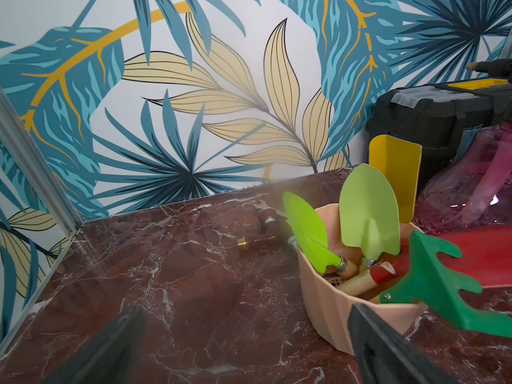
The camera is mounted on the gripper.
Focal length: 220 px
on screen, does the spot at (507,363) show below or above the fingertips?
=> Below.
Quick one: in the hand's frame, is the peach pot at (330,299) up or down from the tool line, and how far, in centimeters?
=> Down: 8.8 cm.
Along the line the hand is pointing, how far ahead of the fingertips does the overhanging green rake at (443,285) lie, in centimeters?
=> 4.7 cm.
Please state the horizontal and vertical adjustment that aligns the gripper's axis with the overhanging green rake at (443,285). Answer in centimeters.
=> Right: 14.3 cm, then down: 3.9 cm.
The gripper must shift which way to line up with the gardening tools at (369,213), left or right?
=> Right.
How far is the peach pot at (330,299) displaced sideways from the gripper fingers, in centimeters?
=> Right: 8.0 cm.
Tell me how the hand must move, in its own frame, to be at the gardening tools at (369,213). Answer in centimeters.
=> Right: 15.1 cm, then down: 5.2 cm, then forward: 15.9 cm.
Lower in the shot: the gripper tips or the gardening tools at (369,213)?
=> The gripper tips.
